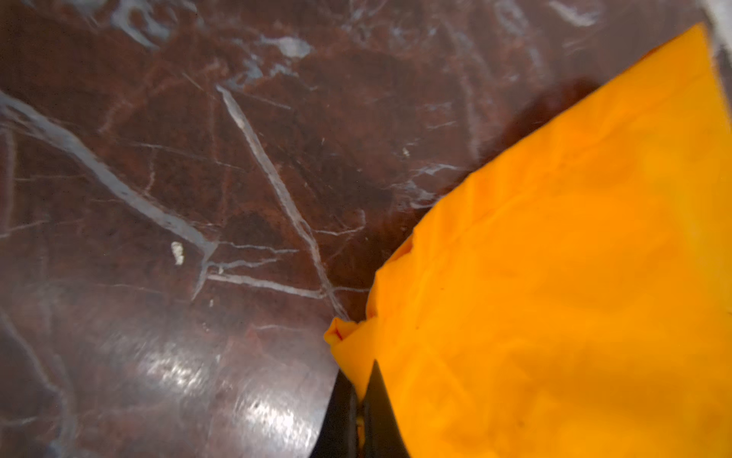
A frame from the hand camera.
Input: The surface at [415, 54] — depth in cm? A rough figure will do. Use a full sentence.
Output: From the viewpoint of this photo, the surface at [415, 54] is 12 cm away.
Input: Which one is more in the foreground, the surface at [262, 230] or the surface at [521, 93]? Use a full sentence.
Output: Of the surface at [262, 230] and the surface at [521, 93], nearest the camera position is the surface at [262, 230].
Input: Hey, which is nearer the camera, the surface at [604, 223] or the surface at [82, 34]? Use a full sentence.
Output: From the camera's viewpoint, the closer of the surface at [604, 223] and the surface at [82, 34] is the surface at [82, 34].
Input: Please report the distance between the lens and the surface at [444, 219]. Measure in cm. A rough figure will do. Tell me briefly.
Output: The depth at the surface at [444, 219] is 13 cm.
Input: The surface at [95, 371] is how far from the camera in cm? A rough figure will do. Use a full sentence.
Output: The camera sees the surface at [95, 371] at a depth of 10 cm.
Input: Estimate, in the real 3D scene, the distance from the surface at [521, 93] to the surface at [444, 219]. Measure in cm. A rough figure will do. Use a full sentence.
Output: Measured in 3D, the distance from the surface at [521, 93] to the surface at [444, 219] is 8 cm.
